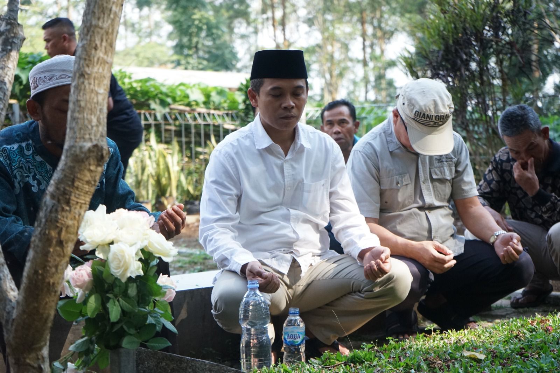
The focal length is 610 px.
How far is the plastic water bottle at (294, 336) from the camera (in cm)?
341.4
